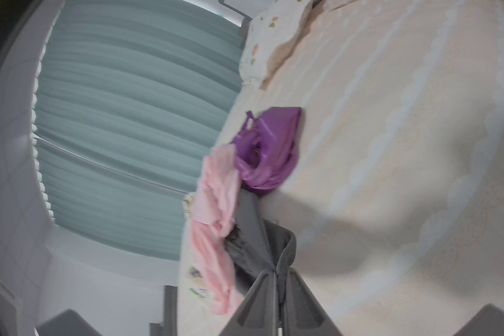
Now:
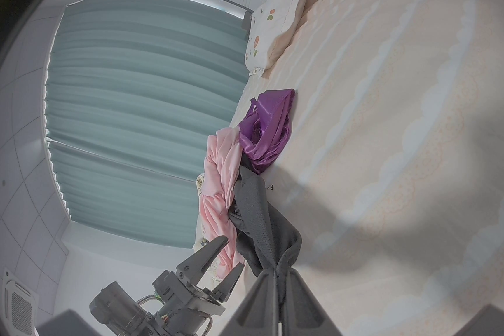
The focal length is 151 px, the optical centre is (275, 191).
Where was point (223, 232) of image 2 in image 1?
[218, 264]
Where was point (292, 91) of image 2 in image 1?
[299, 110]
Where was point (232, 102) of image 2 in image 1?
[222, 111]
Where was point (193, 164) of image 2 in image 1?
[179, 172]
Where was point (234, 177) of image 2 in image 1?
[234, 206]
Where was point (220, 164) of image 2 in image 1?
[218, 191]
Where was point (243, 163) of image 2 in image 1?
[242, 189]
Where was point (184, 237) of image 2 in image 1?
[167, 249]
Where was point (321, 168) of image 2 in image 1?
[343, 209]
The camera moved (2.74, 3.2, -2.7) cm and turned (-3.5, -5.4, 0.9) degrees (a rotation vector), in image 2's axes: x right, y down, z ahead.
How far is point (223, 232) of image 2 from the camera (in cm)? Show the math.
In image 1: (218, 264)
Lens distortion: too large to triangulate
Depth by eye: about 25.6 cm
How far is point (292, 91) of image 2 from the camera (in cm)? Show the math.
In image 1: (299, 110)
Lens distortion: too large to triangulate
Depth by eye: about 23.1 cm
